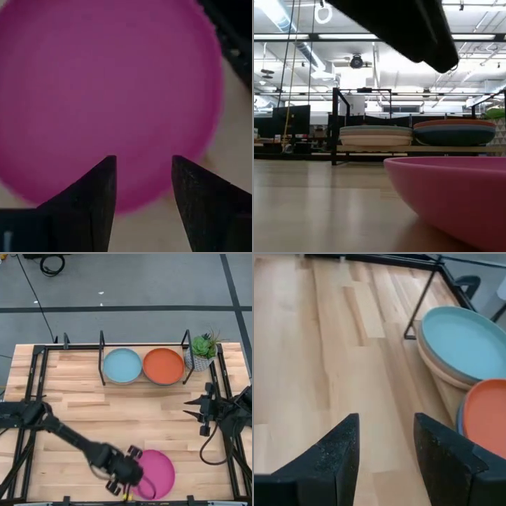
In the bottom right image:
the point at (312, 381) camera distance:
40.7 centimetres
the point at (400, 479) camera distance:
35.3 centimetres
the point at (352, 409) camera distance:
39.5 centimetres
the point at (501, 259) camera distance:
346.0 centimetres
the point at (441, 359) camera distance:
40.3 centimetres
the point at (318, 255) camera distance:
64.3 centimetres
